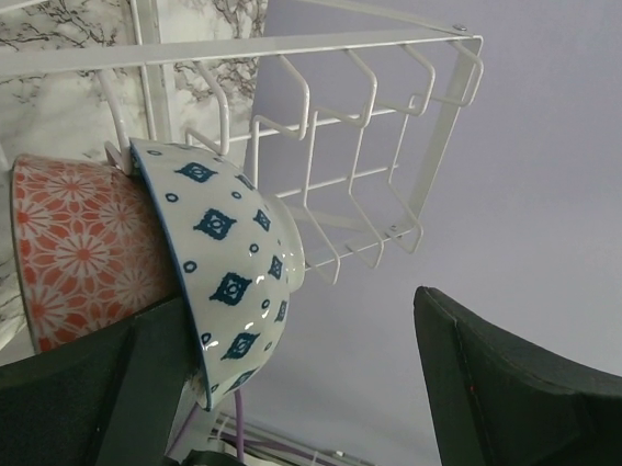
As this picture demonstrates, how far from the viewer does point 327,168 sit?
543 millimetres

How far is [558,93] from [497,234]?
6.53 inches

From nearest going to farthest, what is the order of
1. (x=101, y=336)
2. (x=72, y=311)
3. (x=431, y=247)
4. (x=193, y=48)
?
(x=101, y=336) → (x=72, y=311) → (x=193, y=48) → (x=431, y=247)

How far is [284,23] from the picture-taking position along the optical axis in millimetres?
484

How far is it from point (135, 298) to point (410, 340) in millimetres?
527

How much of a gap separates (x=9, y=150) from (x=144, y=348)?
0.170 m

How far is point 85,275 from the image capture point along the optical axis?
0.410ft

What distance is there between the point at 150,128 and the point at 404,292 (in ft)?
1.269

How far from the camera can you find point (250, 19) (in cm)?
42.2

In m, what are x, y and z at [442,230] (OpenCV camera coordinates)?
(0.163, -0.002, 0.528)

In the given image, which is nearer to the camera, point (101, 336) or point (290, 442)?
point (101, 336)

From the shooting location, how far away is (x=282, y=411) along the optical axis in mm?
736

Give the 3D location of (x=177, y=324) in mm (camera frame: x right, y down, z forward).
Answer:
(-40, 27, 128)

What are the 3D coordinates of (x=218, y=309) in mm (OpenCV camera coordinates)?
(-30, 25, 140)

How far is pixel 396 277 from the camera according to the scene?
571 mm

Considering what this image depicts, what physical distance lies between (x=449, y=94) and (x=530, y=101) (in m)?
0.231

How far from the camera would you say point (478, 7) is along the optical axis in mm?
432

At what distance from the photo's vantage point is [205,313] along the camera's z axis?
0.137 meters

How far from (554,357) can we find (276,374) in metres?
0.665

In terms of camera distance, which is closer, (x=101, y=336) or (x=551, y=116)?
(x=101, y=336)

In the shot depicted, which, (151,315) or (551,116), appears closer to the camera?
(151,315)

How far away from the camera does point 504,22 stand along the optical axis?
1.409 ft

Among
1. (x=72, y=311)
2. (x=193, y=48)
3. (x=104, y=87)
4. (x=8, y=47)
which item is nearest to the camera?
(x=72, y=311)
